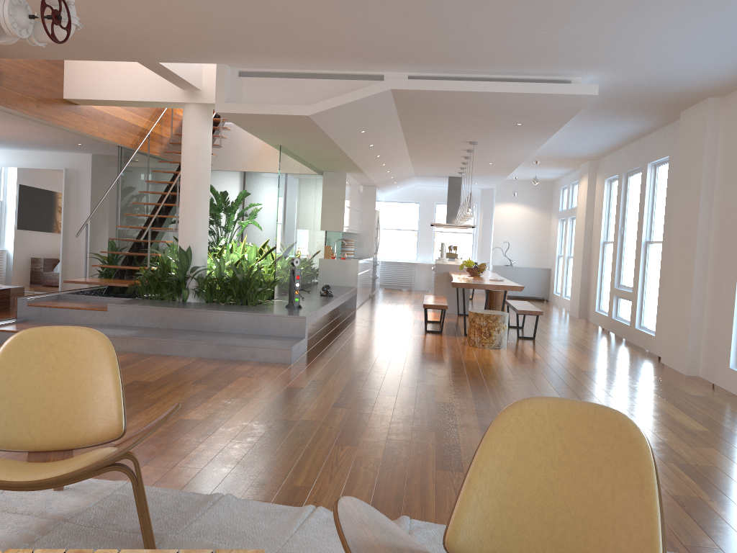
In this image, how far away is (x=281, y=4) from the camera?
4.26 meters

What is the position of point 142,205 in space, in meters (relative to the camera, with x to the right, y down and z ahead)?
(-3.37, -1.06, 9.54)

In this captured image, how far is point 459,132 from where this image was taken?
7768mm

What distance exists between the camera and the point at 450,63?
5429 mm

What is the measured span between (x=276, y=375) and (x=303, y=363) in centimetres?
57

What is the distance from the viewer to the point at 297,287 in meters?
7.08

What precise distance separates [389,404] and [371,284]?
8.52 m

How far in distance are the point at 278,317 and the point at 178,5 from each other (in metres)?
3.09

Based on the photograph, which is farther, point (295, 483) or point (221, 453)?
point (221, 453)

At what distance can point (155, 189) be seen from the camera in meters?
9.95

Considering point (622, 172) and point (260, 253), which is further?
point (260, 253)

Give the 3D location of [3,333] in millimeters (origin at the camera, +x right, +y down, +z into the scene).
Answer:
(-3489, 541, 6108)

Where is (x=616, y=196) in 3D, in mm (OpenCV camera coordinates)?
(3867, -1240, 9954)

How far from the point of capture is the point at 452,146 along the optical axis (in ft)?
29.1

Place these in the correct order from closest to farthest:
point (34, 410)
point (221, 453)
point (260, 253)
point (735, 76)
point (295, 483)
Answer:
1. point (34, 410)
2. point (295, 483)
3. point (221, 453)
4. point (735, 76)
5. point (260, 253)

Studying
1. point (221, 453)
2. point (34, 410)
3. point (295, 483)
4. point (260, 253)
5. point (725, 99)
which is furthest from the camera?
point (260, 253)

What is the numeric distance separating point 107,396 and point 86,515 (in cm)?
48

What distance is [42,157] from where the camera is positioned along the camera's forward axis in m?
10.6

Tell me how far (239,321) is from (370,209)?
23.0 feet

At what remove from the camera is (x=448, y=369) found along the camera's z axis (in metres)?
5.96

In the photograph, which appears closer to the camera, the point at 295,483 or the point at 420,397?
the point at 295,483

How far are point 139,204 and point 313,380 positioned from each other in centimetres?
486

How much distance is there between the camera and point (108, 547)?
233 centimetres
